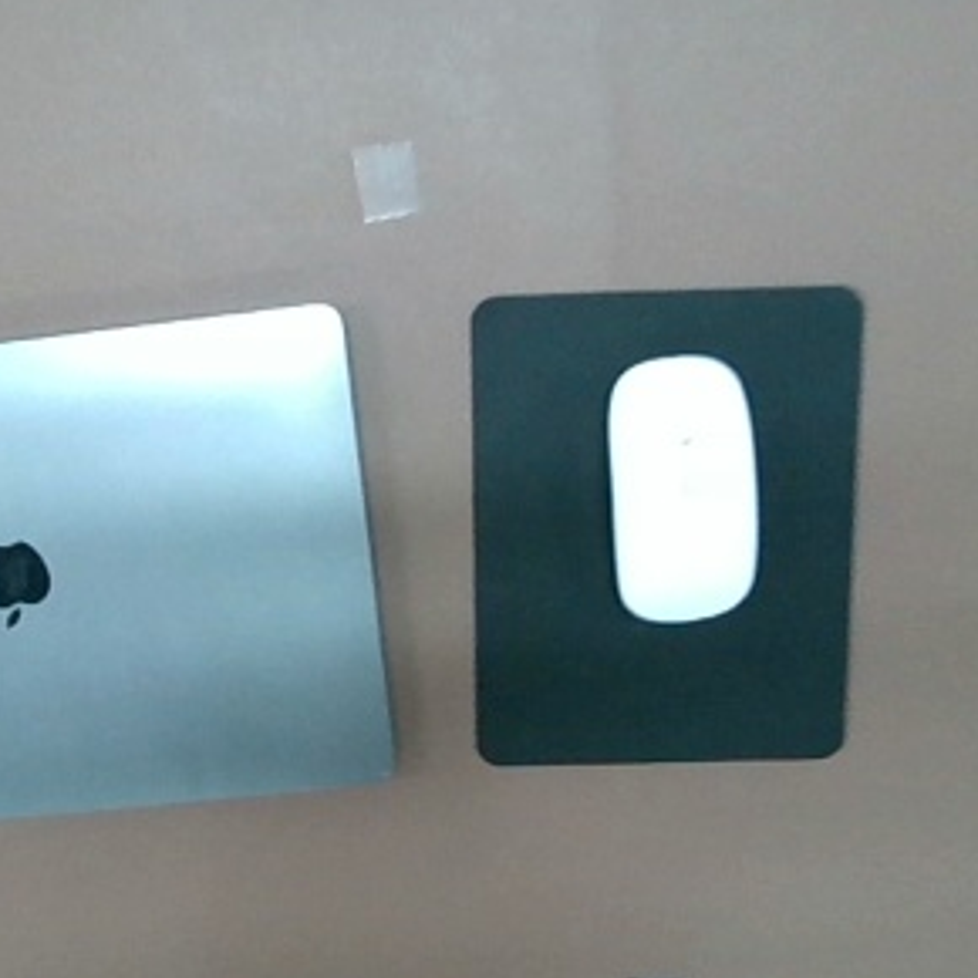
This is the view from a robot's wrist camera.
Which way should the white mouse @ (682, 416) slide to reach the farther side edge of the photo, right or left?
Left
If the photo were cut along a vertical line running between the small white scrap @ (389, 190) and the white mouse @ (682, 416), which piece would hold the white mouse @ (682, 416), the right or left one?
Right
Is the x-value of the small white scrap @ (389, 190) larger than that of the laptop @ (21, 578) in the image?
Yes
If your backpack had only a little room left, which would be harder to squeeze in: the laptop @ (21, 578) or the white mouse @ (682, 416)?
The laptop
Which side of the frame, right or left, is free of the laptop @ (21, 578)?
Right
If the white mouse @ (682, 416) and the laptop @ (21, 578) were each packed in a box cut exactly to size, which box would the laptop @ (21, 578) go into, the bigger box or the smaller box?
The bigger box
